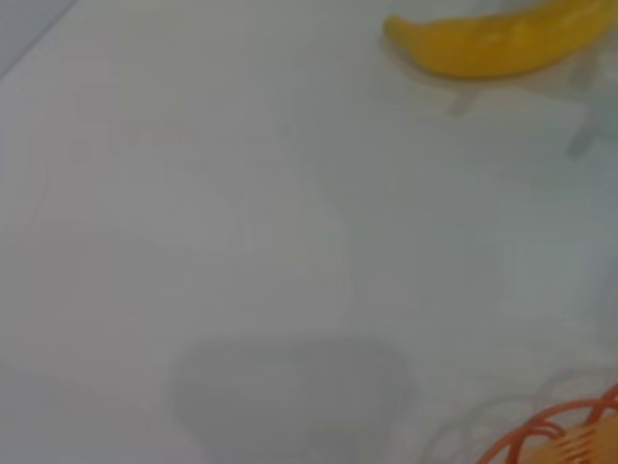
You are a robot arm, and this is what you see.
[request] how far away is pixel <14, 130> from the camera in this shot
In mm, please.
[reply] Depth: 390 millimeters.
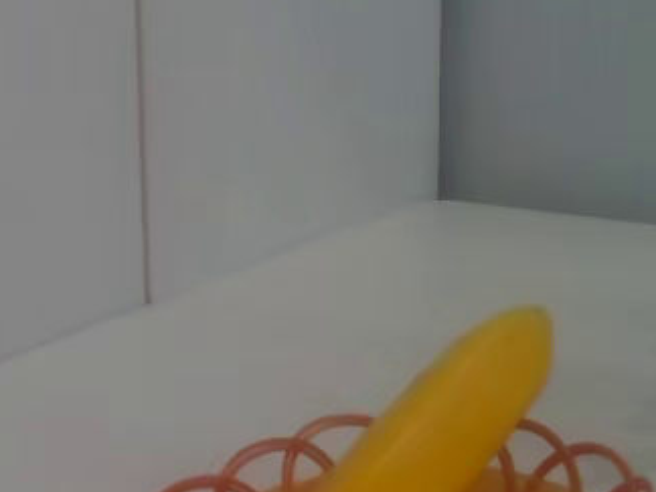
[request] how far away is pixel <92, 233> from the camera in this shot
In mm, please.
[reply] Depth: 655 millimeters.
